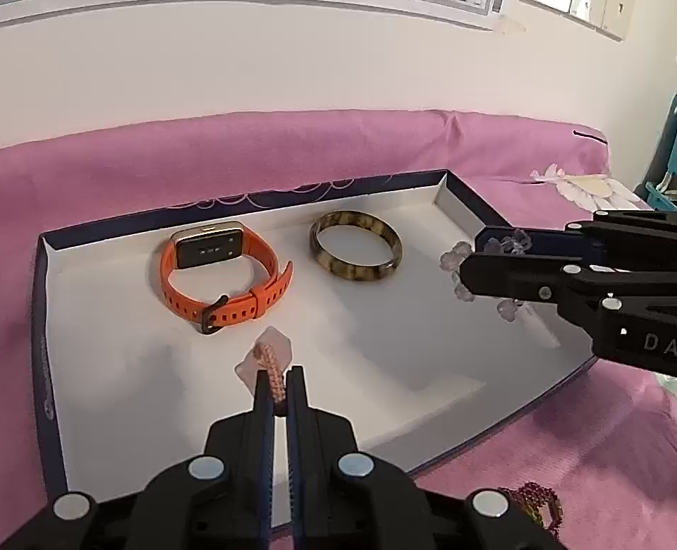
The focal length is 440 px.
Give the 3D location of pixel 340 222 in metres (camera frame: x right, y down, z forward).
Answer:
(0.002, -0.037, 0.305)

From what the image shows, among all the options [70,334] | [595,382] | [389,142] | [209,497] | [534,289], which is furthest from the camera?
[389,142]

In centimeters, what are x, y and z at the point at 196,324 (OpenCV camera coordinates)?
(-7.4, 2.6, 21.7)

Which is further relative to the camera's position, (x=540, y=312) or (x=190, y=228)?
(x=540, y=312)

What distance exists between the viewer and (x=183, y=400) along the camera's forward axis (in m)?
0.185

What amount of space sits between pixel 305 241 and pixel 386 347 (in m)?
0.091

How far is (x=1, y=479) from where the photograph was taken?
13.1 cm

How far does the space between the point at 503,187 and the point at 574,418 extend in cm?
24.7

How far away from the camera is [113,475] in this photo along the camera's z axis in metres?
0.150

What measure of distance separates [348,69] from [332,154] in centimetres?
7.6

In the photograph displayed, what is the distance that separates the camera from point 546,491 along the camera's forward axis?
18.4 centimetres

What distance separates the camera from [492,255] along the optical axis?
0.561 ft

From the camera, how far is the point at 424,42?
354 millimetres

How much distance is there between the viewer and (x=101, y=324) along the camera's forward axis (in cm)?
20.3

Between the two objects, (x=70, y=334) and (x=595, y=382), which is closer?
(x=70, y=334)

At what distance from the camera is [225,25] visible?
0.271 meters

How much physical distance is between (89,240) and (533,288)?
9.08 inches

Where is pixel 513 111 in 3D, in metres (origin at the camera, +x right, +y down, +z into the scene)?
(0.213, -0.190, 0.462)

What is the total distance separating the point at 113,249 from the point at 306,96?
204 millimetres

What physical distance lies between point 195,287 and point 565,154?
51.9 cm

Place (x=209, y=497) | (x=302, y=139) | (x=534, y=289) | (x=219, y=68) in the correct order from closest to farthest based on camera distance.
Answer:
1. (x=209, y=497)
2. (x=534, y=289)
3. (x=219, y=68)
4. (x=302, y=139)

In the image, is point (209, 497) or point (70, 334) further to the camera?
point (70, 334)

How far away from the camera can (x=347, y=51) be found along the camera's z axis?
32.9cm
